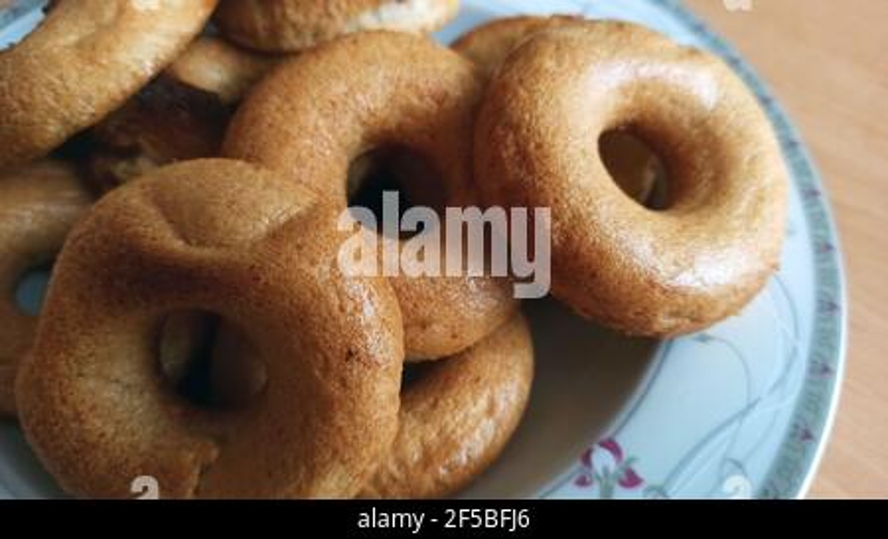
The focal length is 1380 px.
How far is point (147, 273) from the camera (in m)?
0.276
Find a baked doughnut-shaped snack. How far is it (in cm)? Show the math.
Pixel: (253, 295)
Opposite edges: (40, 334), (399, 354)
Size in pixels = √((399 − 40)² + (354 − 334)²) = 360 px
Real size ≈ 7.2 cm
Depth = focal length × real size / size in pixels = 1380 × 7.2 / 360 = 27.6 cm
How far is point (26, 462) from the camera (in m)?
0.297
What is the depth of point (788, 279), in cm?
32.8
